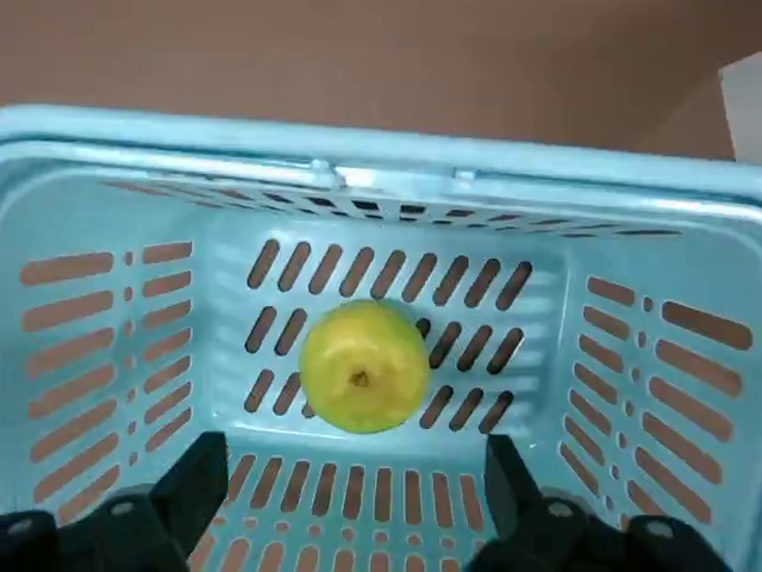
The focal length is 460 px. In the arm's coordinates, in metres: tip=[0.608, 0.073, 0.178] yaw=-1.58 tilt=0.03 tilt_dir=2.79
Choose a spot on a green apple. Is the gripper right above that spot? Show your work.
Green apple: pixel (362, 365)
Going straight down, the gripper lands at: (373, 350)
Gap right in the image ≈ -0.006 m
Gap up in the image ≈ -0.009 m
Image right, in the arm's axes = (cos(yaw), sin(yaw)) = (cos(-1.58), sin(-1.58)) = (-0.009, -1.000)
Image up, in the arm's axes = (-sin(yaw), cos(yaw)) = (1.000, -0.009)
Move = gap right × image right + gap up × image up = -0.006 × (-0.009, -1.000) + (-0.009) × (1.000, -0.009) = (-0.009, 0.006) m
Goal = tip + move = (0.608, 0.073) + (-0.009, 0.006) = (0.599, 0.079) m
Length of the move = √((-0.009)² + 0.006²) = 0.011 m
Lined up (within 0.02 m)? 0.011 < 0.02, so yes
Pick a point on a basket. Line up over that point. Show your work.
Basket: pixel (667, 383)
Going straight down, the gripper lands at: (373, 350)
Gap right in the image ≈ 0.143 m
Gap up in the image ≈ -0.004 m
Image right, in the arm's axes = (cos(yaw), sin(yaw)) = (cos(-1.58), sin(-1.58)) = (-0.009, -1.000)
Image up, in the arm's axes = (-sin(yaw), cos(yaw)) = (1.000, -0.009)
Move = gap right × image right + gap up × image up = 0.143 × (-0.009, -1.000) + (-0.004) × (1.000, -0.009) = (-0.005, -0.143) m
Goal = tip + move = (0.608, 0.073) + (-0.005, -0.143) = (0.603, -0.070) m
Length of the move = √((-0.005)² + (-0.143)²) = 0.143 m
Already lined up (within 0.02 m)? 0.143 ≥ 0.02, so no
